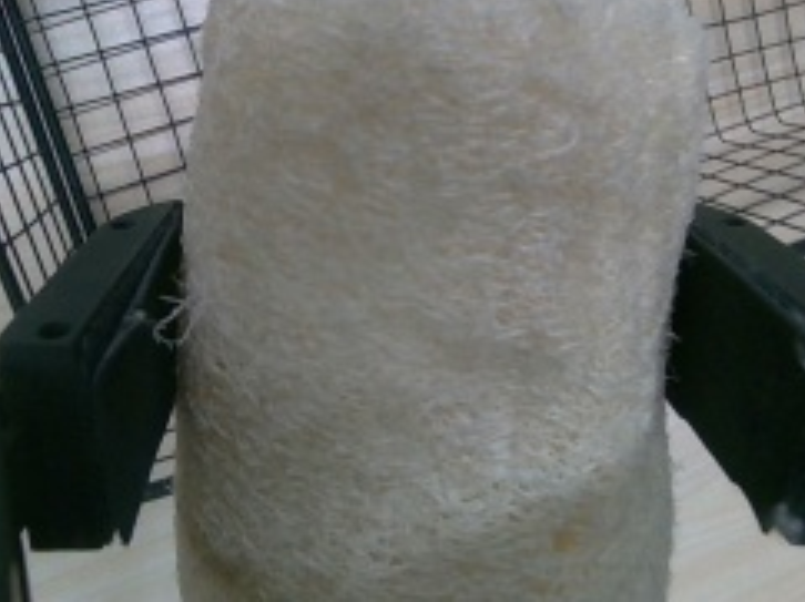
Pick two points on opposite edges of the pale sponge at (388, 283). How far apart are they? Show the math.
Real size ≈ 5.4 cm
Edge pixels: (187, 276), (669, 295)
Apparent size = √((669 − 187)² + (295 − 276)²) = 482 px
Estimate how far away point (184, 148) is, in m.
0.217
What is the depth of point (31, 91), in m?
0.201
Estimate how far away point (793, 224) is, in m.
0.276
